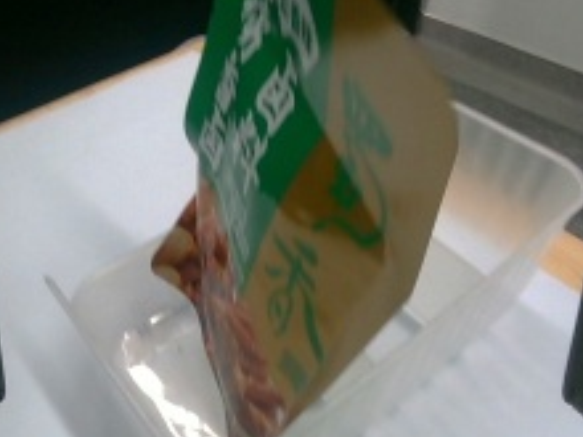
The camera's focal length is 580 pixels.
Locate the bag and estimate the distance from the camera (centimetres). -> (308, 176), 16.9 centimeters
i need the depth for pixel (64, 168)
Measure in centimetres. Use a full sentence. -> The camera is separated from pixel (64, 168) by 43.1 centimeters.
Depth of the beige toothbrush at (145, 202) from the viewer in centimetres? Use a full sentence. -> I don't see any beige toothbrush in this image.
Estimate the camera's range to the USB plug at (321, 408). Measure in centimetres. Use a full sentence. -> I don't see the USB plug anywhere in the frame.
